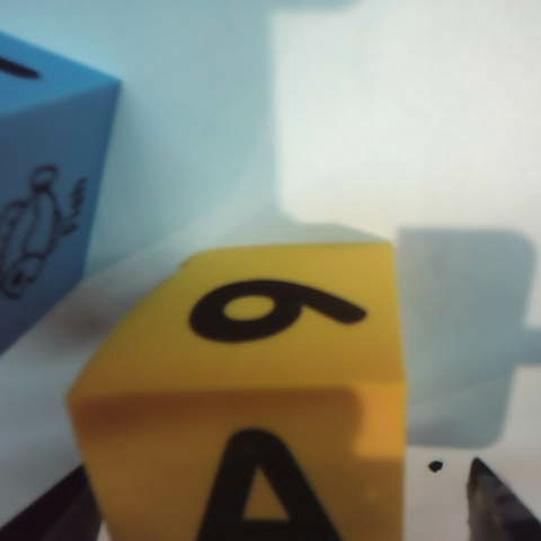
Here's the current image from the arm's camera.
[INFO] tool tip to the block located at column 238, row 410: 2.8 cm
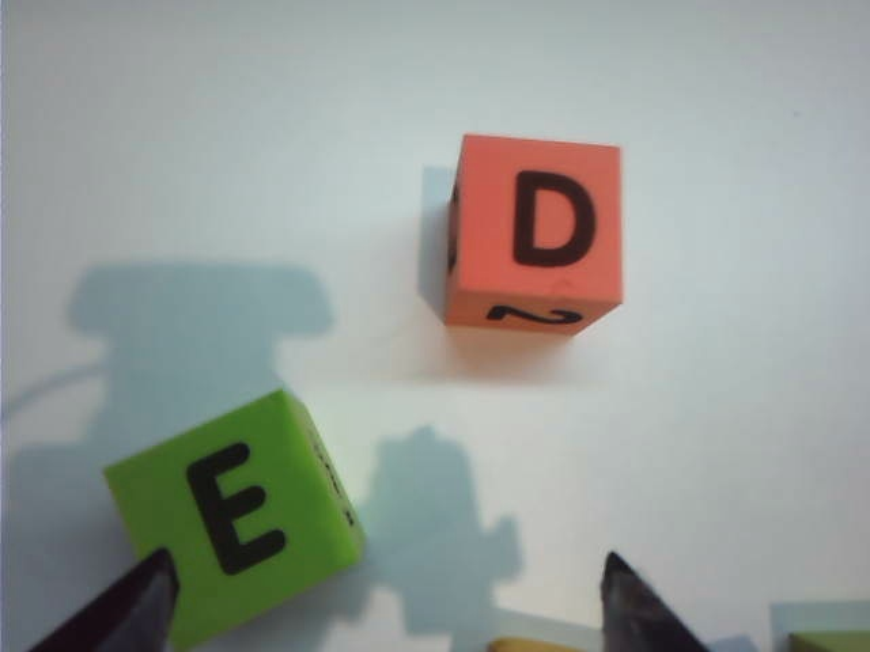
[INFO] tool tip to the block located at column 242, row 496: 7.9 cm
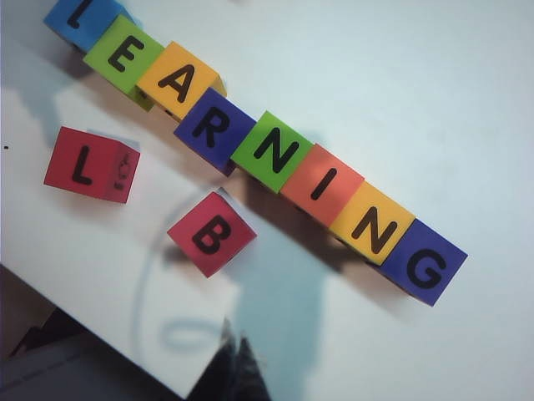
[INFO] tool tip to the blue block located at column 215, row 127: 24.0 cm
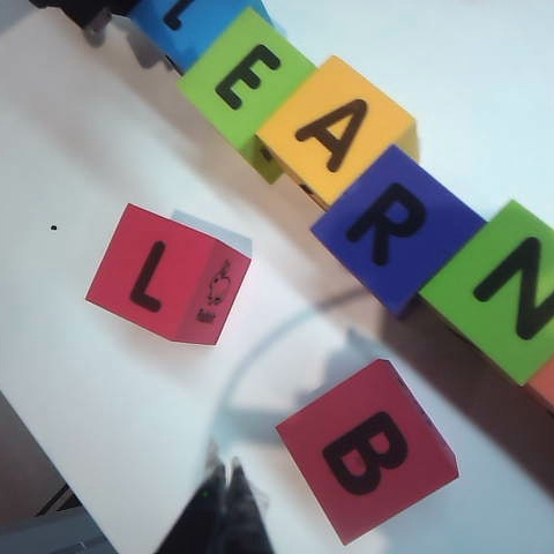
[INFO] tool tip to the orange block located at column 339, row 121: 17.0 cm
